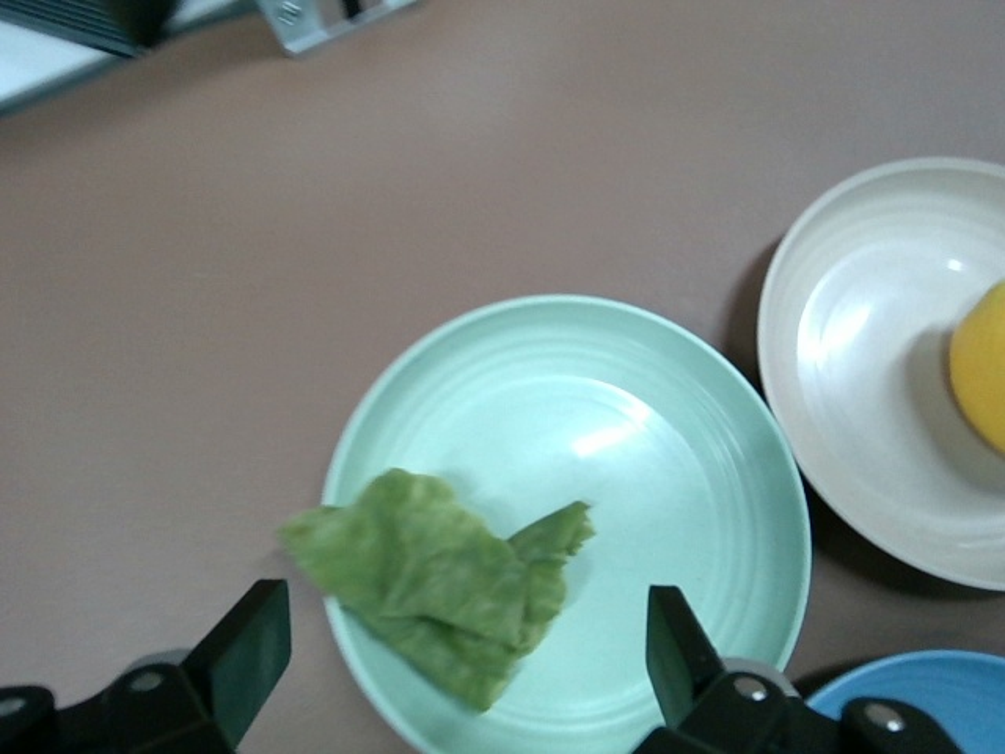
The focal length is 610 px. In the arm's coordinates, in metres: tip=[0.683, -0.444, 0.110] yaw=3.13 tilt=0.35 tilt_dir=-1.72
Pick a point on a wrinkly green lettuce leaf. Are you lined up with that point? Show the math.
Wrinkly green lettuce leaf: at (462, 600)
Where the gripper would land: (473, 591)
Error right in the image ~ -0.004 m
Error up in the image ~ -0.003 m
Image right, in the arm's axes = (cos(yaw), sin(yaw)) = (cos(3.13), sin(3.13)) = (-1.000, 0.012)
Image up, in the arm's axes = (-sin(yaw), cos(yaw)) = (-0.012, -1.000)
Move = error right * image right + error up * image up = -0.004 * (-1.000, 0.012) + (-0.003) * (-0.012, -1.000) = (0.004, 0.003) m
New position = tip + move = (0.683, -0.444) + (0.004, 0.003) = (0.687, -0.441) m
Length of the move = sqrt(0.004**2 + 0.003**2) = 0.005 m
Lined up (within 0.02 m)? 0.005 < 0.02, so yes
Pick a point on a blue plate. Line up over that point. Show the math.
Blue plate: at (958, 687)
Where the gripper would land: (473, 591)
Error right in the image ~ 0.202 m
Error up in the image ~ -0.044 m
Image right, in the arm's axes = (cos(yaw), sin(yaw)) = (cos(3.13), sin(3.13)) = (-1.000, 0.012)
Image up, in the arm's axes = (-sin(yaw), cos(yaw)) = (-0.012, -1.000)
Move = error right * image right + error up * image up = 0.202 * (-1.000, 0.012) + (-0.044) * (-0.012, -1.000) = (-0.201, 0.046) m
New position = tip + move = (0.683, -0.444) + (-0.201, 0.046) = (0.482, -0.398) m
Length of the move = sqrt((-0.201)**2 + 0.046**2) = 0.206 m
Already lined up (within 0.02 m)? 0.206 >= 0.02, so no
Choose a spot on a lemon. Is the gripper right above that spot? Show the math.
Lemon: at (979, 336)
Where the gripper would land: (473, 591)
Error right in the image ~ 0.231 m
Error up in the image ~ 0.105 m
Image right, in the arm's axes = (cos(yaw), sin(yaw)) = (cos(3.13), sin(3.13)) = (-1.000, 0.012)
Image up, in the arm's axes = (-sin(yaw), cos(yaw)) = (-0.012, -1.000)
Move = error right * image right + error up * image up = 0.231 * (-1.000, 0.012) + 0.105 * (-0.012, -1.000) = (-0.232, -0.102) m
New position = tip + move = (0.683, -0.444) + (-0.232, -0.102) = (0.451, -0.546) m
Length of the move = sqrt((-0.232)**2 + (-0.102)**2) = 0.253 m
Lined up (within 0.02 m)? 0.253 >= 0.02, so no
